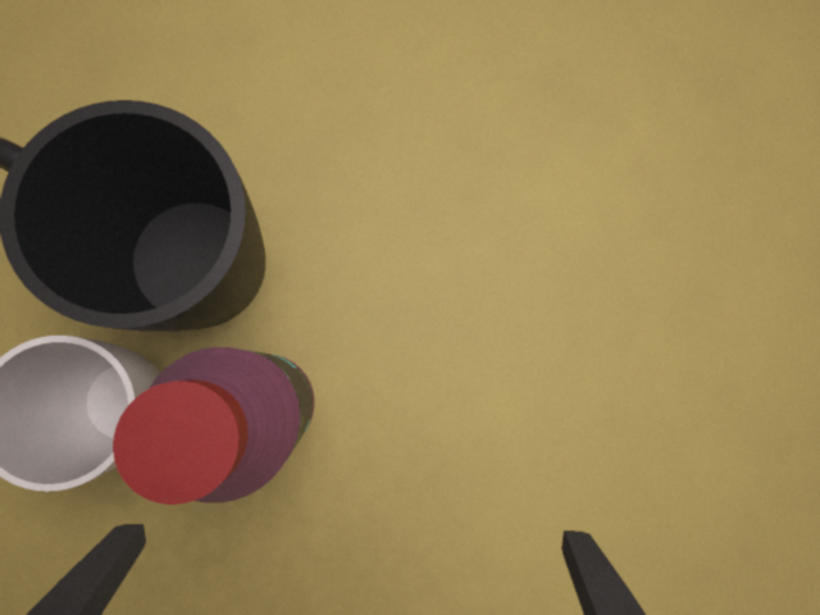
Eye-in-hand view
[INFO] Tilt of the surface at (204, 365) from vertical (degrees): 23
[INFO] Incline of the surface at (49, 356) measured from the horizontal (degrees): 87
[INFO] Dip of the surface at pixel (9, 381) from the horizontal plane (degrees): 89
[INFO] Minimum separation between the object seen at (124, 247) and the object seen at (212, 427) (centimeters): 1.5
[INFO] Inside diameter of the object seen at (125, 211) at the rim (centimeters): 7.2
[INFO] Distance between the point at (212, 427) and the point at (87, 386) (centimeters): 16.8
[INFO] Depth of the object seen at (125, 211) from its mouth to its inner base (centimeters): 9.0
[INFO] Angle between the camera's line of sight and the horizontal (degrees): 81
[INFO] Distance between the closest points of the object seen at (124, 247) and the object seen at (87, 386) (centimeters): 0.8
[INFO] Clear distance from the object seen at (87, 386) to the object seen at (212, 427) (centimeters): 1.2
